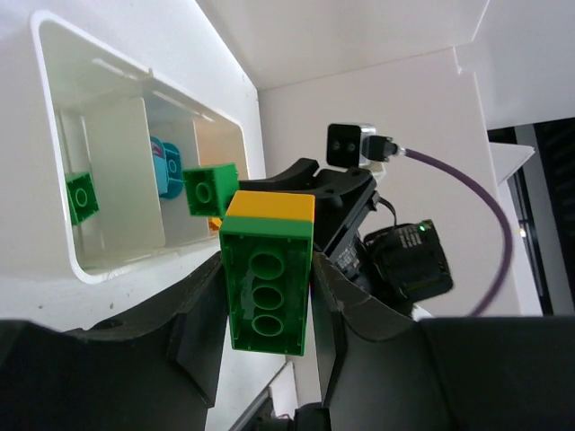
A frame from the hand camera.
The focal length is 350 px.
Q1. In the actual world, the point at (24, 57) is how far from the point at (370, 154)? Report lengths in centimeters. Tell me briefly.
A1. About 25.4 cm apart.

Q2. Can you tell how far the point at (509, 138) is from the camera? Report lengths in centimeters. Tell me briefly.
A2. It's roughly 419.7 cm from the lens.

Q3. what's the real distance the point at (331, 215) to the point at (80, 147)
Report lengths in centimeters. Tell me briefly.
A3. Close to 21.9 cm.

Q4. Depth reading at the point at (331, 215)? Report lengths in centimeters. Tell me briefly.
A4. Somewhere near 27.0 cm.

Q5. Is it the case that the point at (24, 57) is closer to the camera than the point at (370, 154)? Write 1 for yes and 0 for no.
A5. 1

